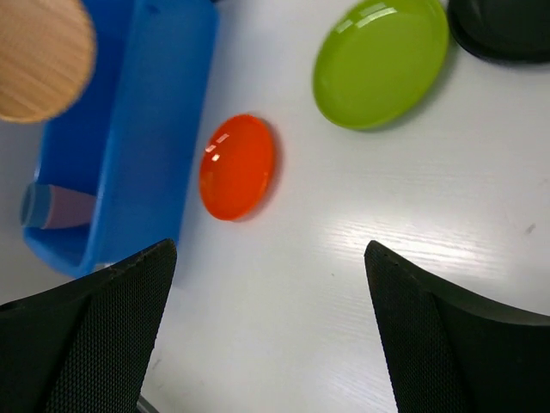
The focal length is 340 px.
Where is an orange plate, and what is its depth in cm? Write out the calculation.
Pixel: (236, 167)
Edge pixels: (234, 220), (245, 114)
Size in pixels = sqrt((245 - 234)^2 + (220 - 114)^2) = 107 px
Physical size ≈ 14.8 cm
Depth = focal length * physical size / size in pixels = 340 * 14.8 / 107 = 47.0 cm
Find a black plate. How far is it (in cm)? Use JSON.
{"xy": [503, 29], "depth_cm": 28.0}
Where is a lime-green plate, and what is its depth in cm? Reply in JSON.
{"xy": [381, 62], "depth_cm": 35.2}
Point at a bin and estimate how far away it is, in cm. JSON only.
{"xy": [155, 112], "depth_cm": 48.6}
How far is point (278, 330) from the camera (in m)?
0.40
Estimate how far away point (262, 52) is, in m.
0.49
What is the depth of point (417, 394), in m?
0.09
